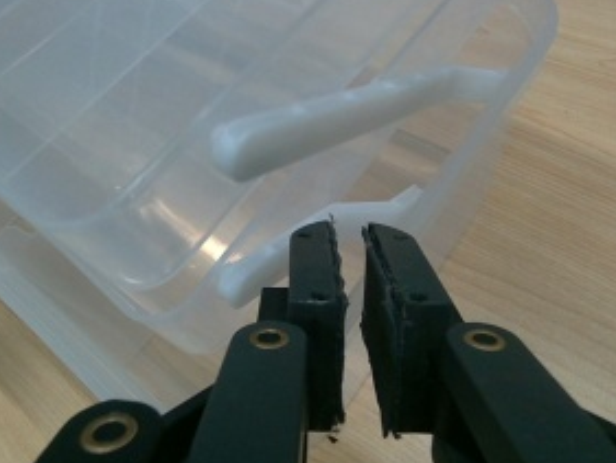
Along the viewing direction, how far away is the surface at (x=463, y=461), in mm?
69
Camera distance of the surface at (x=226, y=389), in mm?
62
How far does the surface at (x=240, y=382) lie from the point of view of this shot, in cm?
6.3
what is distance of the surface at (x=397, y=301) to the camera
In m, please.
0.082
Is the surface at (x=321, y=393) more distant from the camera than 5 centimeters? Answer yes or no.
Yes.
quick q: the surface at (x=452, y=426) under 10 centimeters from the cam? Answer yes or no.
Yes.
